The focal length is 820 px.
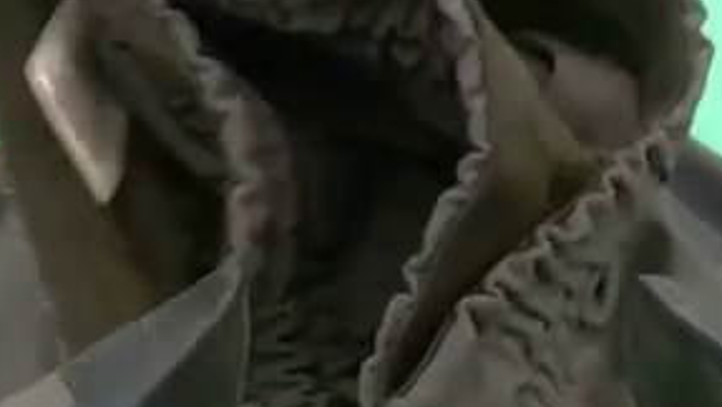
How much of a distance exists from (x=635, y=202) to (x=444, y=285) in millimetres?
36

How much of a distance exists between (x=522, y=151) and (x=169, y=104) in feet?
0.22

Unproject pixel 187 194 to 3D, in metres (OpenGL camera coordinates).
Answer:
(-0.035, 0.002, -0.165)

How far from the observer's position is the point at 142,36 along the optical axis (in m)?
0.14

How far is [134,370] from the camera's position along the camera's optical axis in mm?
77

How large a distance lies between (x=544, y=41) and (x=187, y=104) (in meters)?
0.07

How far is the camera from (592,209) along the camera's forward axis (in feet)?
0.42

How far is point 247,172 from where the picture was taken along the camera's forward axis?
0.14 metres

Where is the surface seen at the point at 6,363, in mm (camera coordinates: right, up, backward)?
(-97, -44, -221)

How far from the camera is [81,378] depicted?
0.07 metres

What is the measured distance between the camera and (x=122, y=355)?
81 mm

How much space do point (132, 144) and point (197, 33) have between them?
0.115 ft

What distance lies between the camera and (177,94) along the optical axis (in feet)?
0.48

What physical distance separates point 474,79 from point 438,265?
0.03 meters

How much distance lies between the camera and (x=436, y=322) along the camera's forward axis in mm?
124

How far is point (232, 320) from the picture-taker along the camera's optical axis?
9.4 centimetres

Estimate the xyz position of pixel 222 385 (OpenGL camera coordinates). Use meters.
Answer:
(-0.016, -0.020, -0.091)
